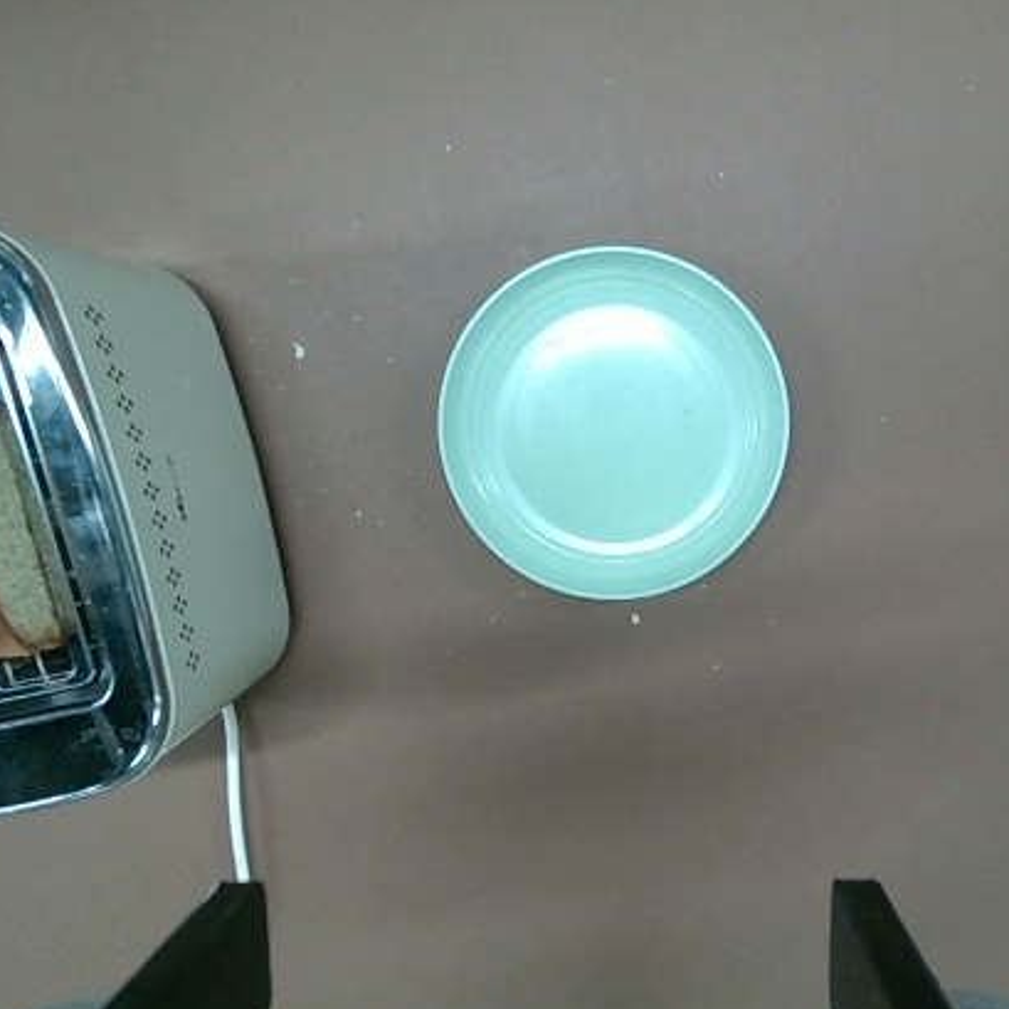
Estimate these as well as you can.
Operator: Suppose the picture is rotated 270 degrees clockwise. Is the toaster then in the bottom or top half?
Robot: Bottom.
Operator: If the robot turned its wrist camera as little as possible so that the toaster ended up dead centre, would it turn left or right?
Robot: Left.
